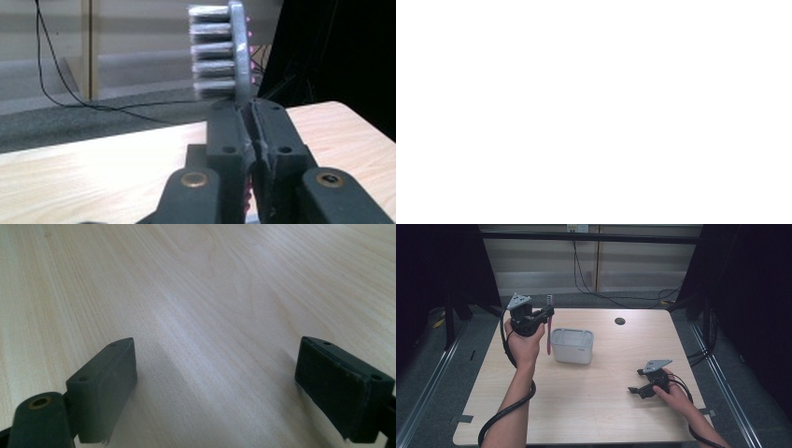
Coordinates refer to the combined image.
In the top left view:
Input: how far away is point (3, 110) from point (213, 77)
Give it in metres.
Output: 1.6 metres
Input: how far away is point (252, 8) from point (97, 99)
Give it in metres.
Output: 0.9 metres
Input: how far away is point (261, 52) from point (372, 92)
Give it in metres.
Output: 0.9 metres
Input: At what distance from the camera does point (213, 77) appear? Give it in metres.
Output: 0.1 metres
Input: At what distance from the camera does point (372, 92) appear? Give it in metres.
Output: 1.4 metres
